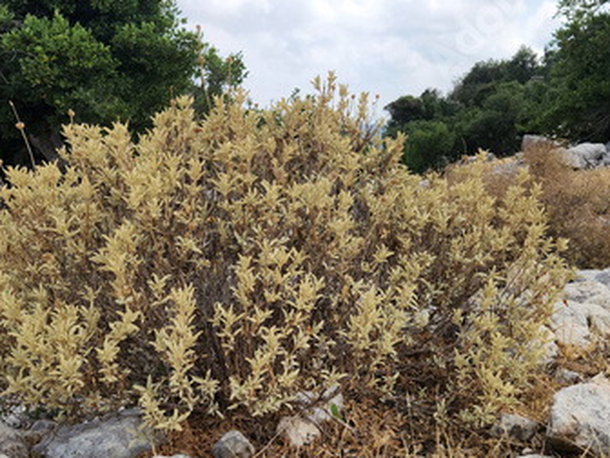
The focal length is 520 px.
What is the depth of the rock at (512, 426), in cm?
284.8
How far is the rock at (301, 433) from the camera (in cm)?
273.4
